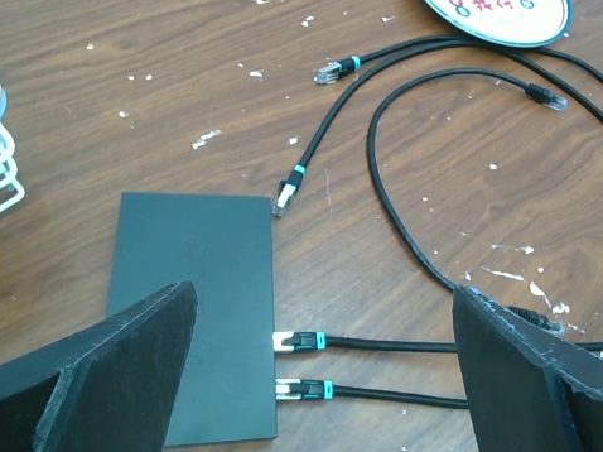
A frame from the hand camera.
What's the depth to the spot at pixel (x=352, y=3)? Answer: 0.500 meters.
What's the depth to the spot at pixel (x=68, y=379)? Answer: 0.084 meters.
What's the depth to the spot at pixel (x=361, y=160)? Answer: 0.410 meters.
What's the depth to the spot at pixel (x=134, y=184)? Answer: 0.371 meters.
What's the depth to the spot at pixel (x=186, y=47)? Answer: 0.437 meters.
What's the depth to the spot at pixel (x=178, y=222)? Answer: 0.334 meters.
